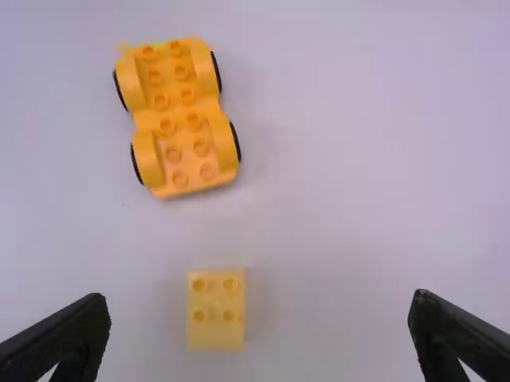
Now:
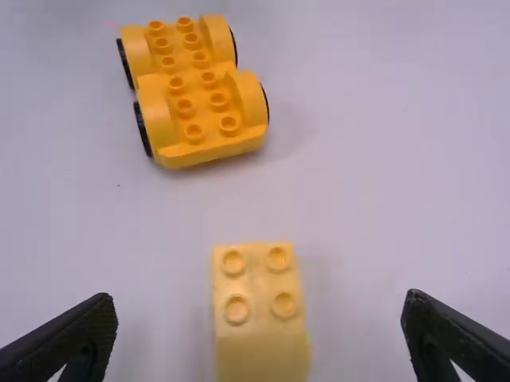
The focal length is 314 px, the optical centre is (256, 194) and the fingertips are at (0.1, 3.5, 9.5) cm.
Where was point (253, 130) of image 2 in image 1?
[225, 175]
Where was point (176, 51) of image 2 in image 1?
[167, 83]
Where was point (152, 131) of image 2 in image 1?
[144, 175]
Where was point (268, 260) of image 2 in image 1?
[223, 286]
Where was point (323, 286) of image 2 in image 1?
[266, 290]
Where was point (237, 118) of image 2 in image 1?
[213, 163]
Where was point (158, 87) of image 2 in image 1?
[149, 135]
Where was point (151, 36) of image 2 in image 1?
[144, 64]
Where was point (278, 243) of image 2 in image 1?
[231, 276]
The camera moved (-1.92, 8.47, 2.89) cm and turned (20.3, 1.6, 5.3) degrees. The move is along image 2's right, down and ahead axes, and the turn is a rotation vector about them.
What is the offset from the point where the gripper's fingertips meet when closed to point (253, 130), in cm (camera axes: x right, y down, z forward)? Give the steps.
Same point in image 1: (225, 175)
Lens distortion: small
With the camera's turn undone = (225, 175) rotated by (-20.3, -1.6, -5.3) degrees = (218, 293)
Parallax in y = 293 - 130 = 163 px
Pixels from centre = 293 - 194 = 99 px
Depth = (focal length * move down - pixels from centre * move ahead) / parallax = (314 * 8.47 - 99 * 2.89) / 163 = (2659.58 - 286.11) / 163 = 2373.47 / 163 = 14.6 cm
Right of the camera = (x - centre x) * depth / focal length = (253 - 256) * 14.6 / 314 = -0.1 cm
Down from the camera = (y - centre y) * depth / focal length = (130 - 194) * 14.6 / 314 = -3.0 cm
From the fingertips = (right, down, depth) - fingertips = (-0.1, -3.0, 14.6) - (0.1, 3.5, 9.5) = (-0.2, -6.5, 5.1) cm
Between the fingers? no
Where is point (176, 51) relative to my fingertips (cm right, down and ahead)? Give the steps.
Same point in image 1: (167, 83)
Lens distortion: small
With the camera's turn undone = (167, 83) rotated by (-20.3, -1.6, -5.3) degrees = (158, 207)
Parallax in y = 207 - 51 = 156 px
Pixels from centre = 207 - 194 = 13 px
Depth = (focal length * move down - pixels from centre * move ahead) / parallax = (314 * 8.47 - 13 * 2.89) / 156 = (2659.58 - 37.57) / 156 = 2622.01 / 156 = 16.8 cm
Right of the camera ~ -4.3 cm
Down from the camera ~ -7.8 cm
From the fingertips = (right, down, depth) - fingertips = (-4.3, -7.8, 16.8) - (0.1, 3.5, 9.5) = (-4.4, -11.3, 7.3) cm
Between the fingers? no
